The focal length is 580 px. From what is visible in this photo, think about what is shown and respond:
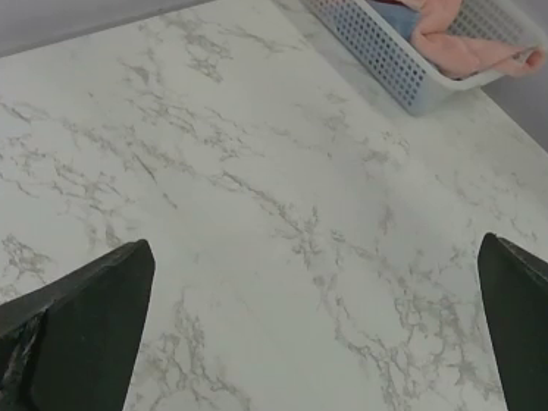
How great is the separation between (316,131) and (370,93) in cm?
12.1

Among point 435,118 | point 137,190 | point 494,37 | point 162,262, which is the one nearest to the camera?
point 162,262

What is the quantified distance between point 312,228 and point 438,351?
0.189 meters

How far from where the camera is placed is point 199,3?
2.703ft

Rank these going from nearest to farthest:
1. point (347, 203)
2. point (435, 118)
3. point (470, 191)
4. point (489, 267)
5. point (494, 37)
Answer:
point (489, 267) → point (347, 203) → point (470, 191) → point (435, 118) → point (494, 37)

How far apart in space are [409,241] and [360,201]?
0.242 feet

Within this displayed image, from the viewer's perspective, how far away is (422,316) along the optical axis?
24.37 inches

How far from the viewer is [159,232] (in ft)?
1.976

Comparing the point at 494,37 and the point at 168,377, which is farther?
the point at 494,37

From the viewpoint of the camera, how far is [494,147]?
792mm

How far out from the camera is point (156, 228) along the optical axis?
1.979 feet

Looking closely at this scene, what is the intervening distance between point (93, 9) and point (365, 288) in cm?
47.9

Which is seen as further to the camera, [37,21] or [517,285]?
[37,21]

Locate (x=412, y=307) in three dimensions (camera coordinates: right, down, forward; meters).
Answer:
(0.150, 0.111, 0.622)

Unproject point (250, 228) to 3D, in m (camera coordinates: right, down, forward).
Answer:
(-0.024, 0.024, 0.629)

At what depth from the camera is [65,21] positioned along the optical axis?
71.7 centimetres

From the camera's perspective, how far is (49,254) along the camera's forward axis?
56.3 cm

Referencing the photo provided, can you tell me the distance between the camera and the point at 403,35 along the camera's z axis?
2.385 ft

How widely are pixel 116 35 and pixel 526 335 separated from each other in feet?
2.346

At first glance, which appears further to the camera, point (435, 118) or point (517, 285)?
point (435, 118)

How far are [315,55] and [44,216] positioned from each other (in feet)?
1.396

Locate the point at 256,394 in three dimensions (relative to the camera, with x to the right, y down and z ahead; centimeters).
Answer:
(-1.5, 17.2, 53.6)

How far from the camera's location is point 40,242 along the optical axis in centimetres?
56.8
